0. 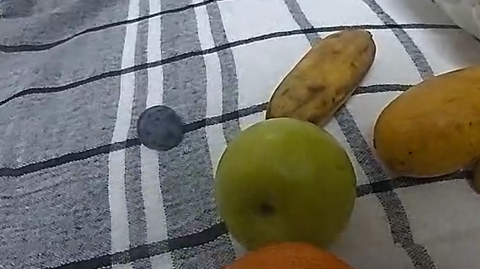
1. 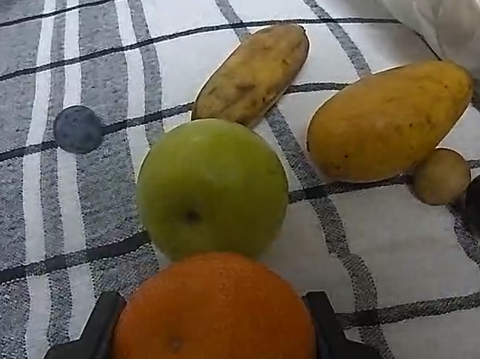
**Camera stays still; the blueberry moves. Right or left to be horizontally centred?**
right

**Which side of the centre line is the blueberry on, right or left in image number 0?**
left

